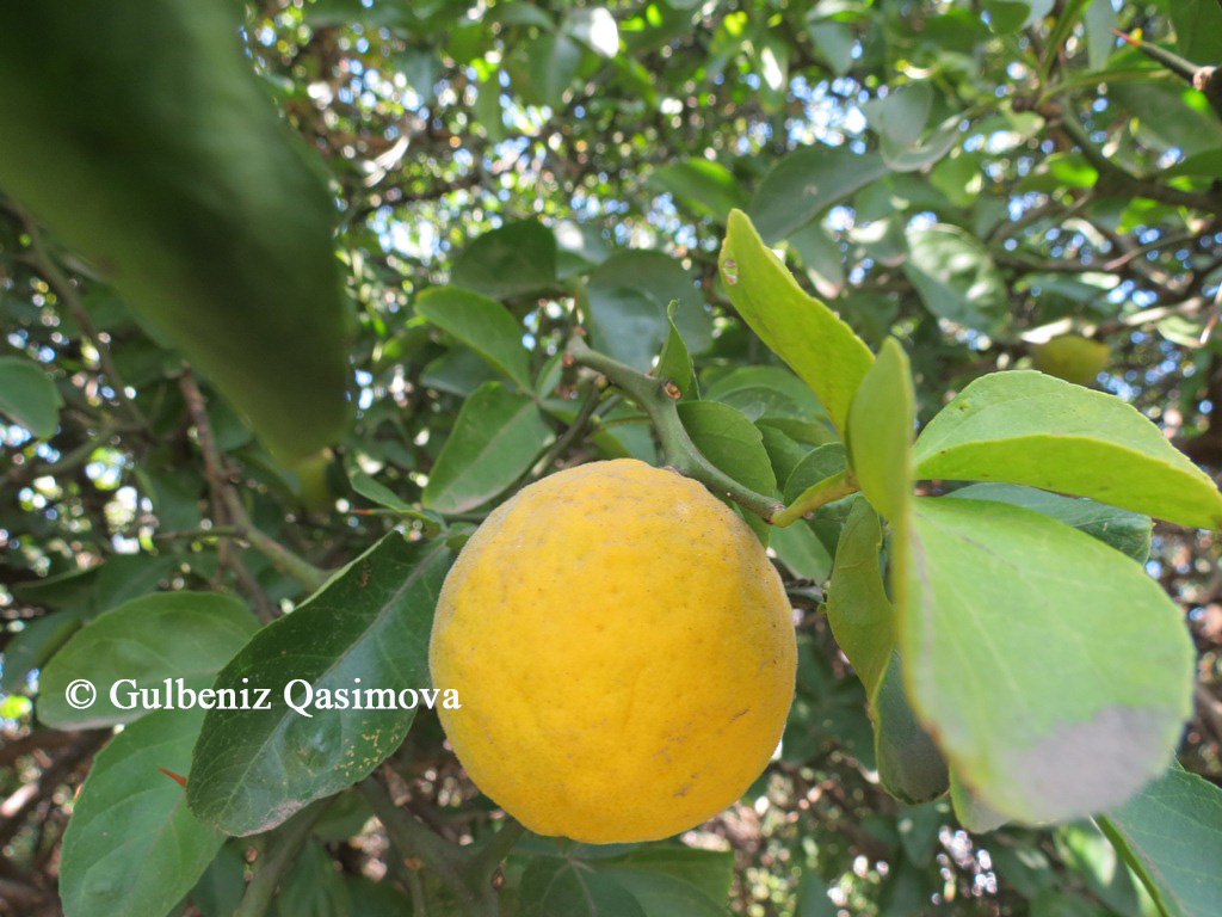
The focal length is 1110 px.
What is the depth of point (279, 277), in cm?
7.6
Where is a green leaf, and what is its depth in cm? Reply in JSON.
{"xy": [1040, 659], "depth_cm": 10.8}
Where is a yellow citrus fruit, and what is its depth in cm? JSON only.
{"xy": [612, 653], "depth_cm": 14.4}
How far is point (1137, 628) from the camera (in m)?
0.11
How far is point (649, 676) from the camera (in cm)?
14.4
